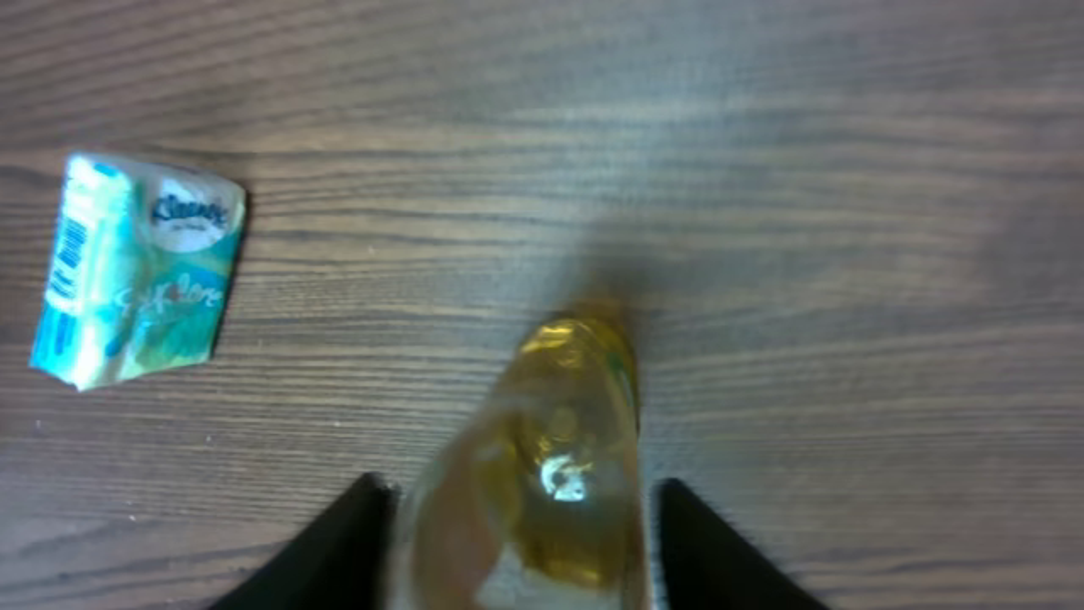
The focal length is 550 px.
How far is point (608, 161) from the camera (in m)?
0.194
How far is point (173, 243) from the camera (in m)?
0.185
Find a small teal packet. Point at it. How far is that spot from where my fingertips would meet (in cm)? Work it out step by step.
Where the fingertips would meet: pixel (536, 504), depth ≈ 9.5 cm
Small teal packet: pixel (153, 217), depth ≈ 17.5 cm
Ahead = object depth − fingertip depth = 17.5 − 9.5 = 8.0 cm
Right of the fingertips ≈ -12.3 cm
Down from the fingertips ≈ -6.2 cm
Straight-line distance = √(ahead² + right² + down²) = √(8.0² + (-12.3)² + (-6.2)²) = 15.9 cm
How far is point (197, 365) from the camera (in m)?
0.228
